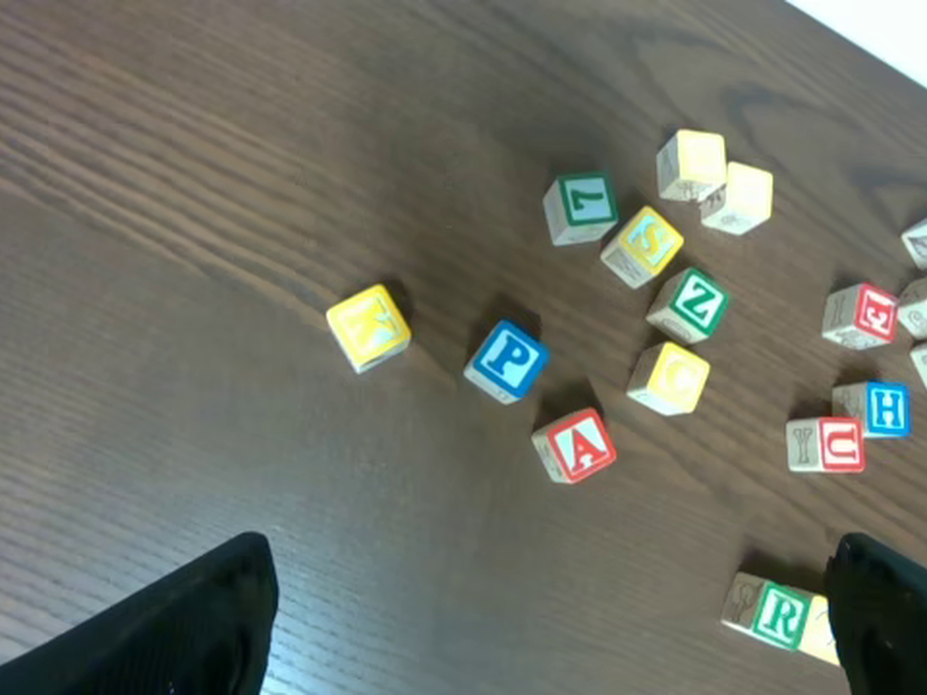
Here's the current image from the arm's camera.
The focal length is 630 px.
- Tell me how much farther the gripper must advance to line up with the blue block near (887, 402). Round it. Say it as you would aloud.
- Twenty-five centimetres.
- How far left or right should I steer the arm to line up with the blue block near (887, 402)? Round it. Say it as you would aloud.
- Twenty centimetres right.
